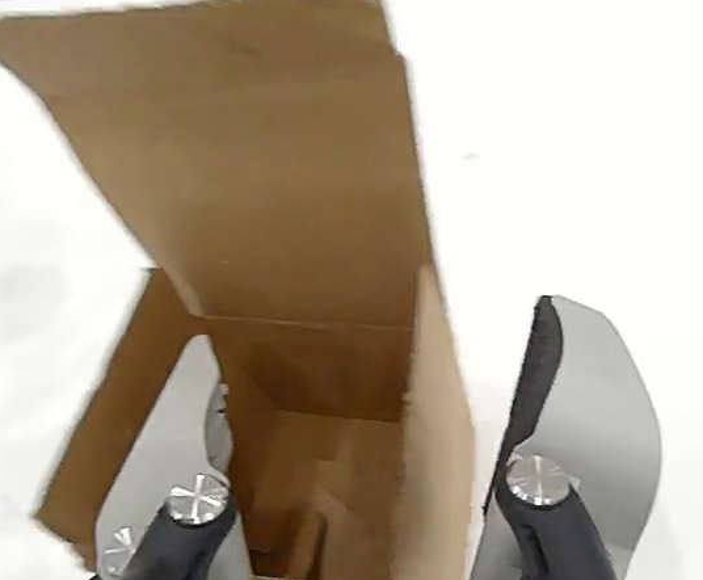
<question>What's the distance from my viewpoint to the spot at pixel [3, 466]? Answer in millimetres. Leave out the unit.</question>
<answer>288</answer>
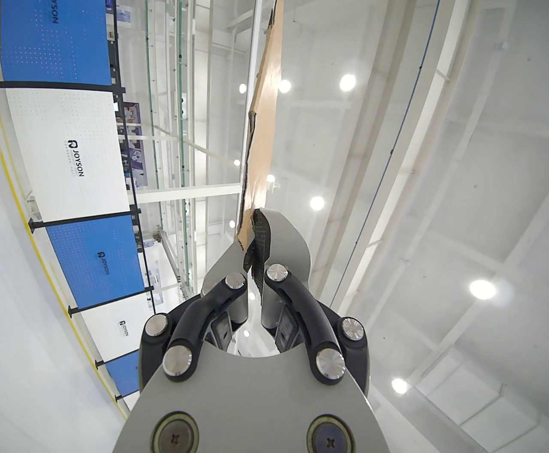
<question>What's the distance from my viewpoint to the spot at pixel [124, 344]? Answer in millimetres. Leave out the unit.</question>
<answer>3553</answer>
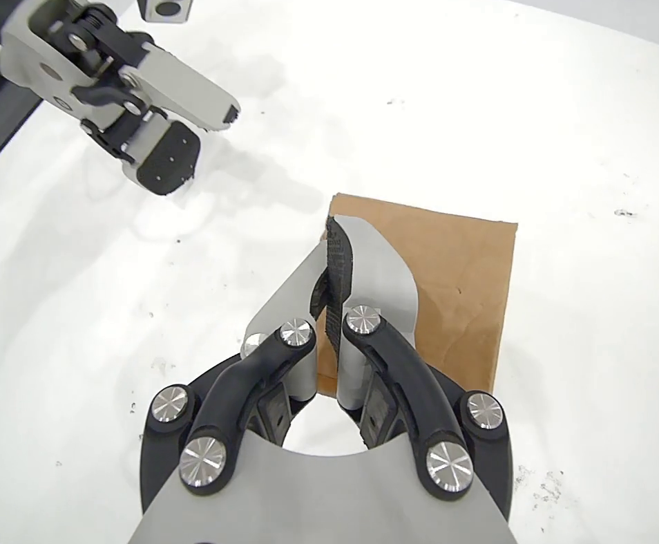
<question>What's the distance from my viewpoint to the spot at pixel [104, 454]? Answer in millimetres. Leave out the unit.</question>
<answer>244</answer>
